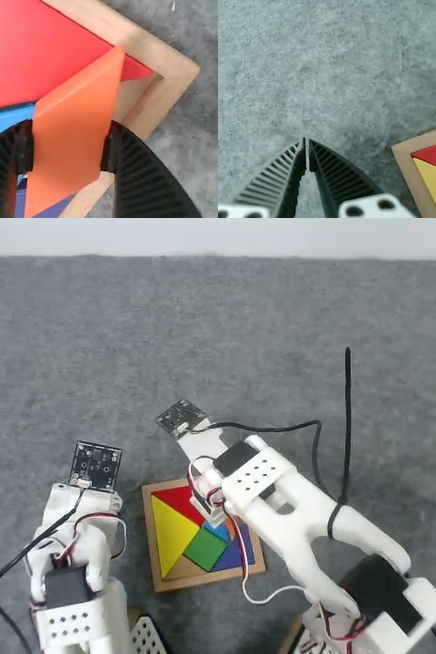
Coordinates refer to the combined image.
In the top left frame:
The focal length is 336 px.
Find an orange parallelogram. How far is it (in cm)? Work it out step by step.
Location: (80, 102)
Opposite edges: (32, 124), (104, 140)
Span in the image = sqrt((104 - 32)^2 + (140 - 124)^2) = 74 px
True span ≈ 2.6 cm
Distance from the camera = focal length * true span / span in the image = 336 * 2.6 / 74 = 11.8 cm
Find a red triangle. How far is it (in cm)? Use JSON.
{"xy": [18, 34], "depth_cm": 12.2}
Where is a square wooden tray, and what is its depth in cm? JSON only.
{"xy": [173, 77], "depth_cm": 12.6}
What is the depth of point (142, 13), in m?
0.126
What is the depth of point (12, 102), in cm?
13.1
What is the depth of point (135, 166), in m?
0.100
